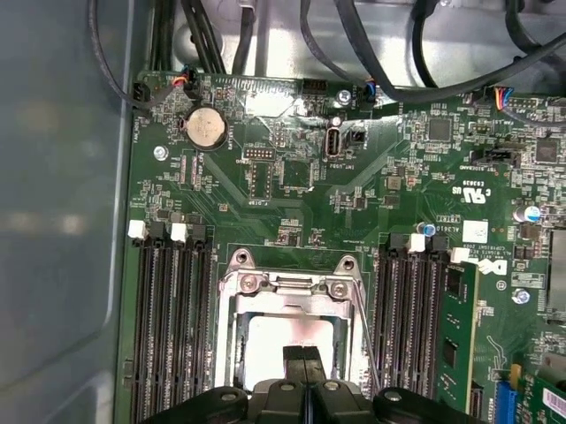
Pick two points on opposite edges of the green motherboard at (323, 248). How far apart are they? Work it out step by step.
Physical size ≈ 22.4 cm
Edges: (126, 248), (551, 248)
Apparent size = 551 − 126 = 425 px
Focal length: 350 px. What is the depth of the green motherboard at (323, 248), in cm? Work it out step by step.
Depth = focal length × physical size ÷ apparent size = 350 × 22.4 ÷ 425 = 18.4 cm
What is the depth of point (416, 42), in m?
0.192
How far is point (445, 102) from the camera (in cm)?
18.5
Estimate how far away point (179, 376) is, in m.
0.182
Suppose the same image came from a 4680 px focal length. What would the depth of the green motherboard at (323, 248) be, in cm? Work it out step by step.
Depth = focal length × physical size ÷ apparent size = 4680 × 22.4 ÷ 425 = 246.7 cm
